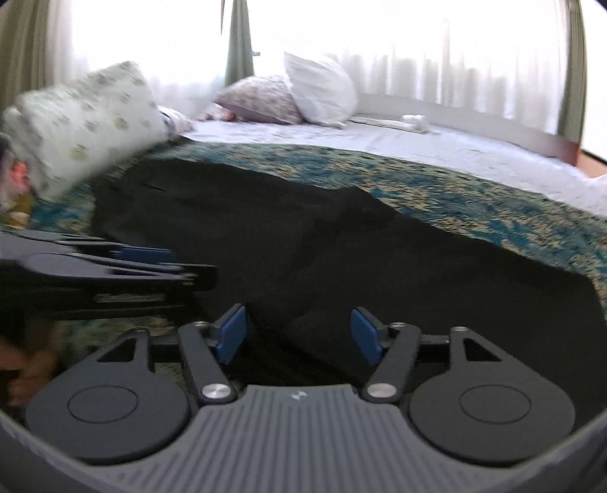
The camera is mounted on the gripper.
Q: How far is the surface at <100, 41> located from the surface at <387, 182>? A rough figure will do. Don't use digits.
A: one hundred fifty-four centimetres
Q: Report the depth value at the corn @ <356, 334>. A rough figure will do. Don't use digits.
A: not visible
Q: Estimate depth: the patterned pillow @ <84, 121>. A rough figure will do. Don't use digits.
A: forty-eight centimetres
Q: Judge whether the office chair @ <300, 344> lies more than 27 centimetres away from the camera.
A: no office chair in this image
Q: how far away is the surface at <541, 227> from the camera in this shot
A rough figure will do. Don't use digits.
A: thirty-four centimetres
